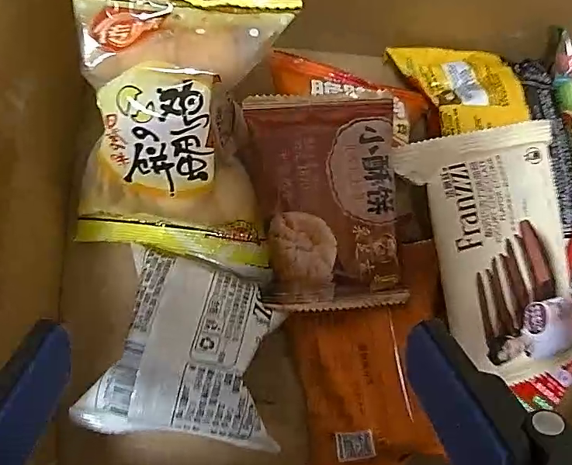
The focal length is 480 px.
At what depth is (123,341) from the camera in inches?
7.93

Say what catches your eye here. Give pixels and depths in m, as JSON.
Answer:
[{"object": "orange pack", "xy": [358, 386], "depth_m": 0.196}, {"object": "white wrapper", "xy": [179, 348], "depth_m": 0.170}, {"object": "brown cookie pack", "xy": [327, 200], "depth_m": 0.190}, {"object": "open cardboard box", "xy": [1, 146], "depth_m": 0.139}, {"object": "cream Franzzi wafer pack", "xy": [497, 239], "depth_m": 0.187}, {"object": "yellow egg-cake bag", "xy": [164, 115], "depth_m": 0.155}]

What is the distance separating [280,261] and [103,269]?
8.2 cm

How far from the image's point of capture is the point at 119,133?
15.6 cm

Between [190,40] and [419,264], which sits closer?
[190,40]

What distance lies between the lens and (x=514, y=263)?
0.187 meters

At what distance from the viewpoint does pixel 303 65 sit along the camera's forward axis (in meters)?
0.224

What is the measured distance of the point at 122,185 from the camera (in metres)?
0.172

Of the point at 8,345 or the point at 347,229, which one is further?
the point at 347,229

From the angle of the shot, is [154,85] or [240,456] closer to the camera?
[154,85]

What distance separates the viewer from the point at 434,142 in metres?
0.197

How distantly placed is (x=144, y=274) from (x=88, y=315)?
40mm

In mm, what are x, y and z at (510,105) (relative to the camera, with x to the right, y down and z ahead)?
(119, -63, 225)

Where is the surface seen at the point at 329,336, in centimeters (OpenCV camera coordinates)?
(1.9, 4.5, 20.4)

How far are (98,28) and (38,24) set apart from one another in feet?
0.091

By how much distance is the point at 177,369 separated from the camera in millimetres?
166

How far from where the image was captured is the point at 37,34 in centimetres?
15.6

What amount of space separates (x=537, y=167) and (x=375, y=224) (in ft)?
0.252
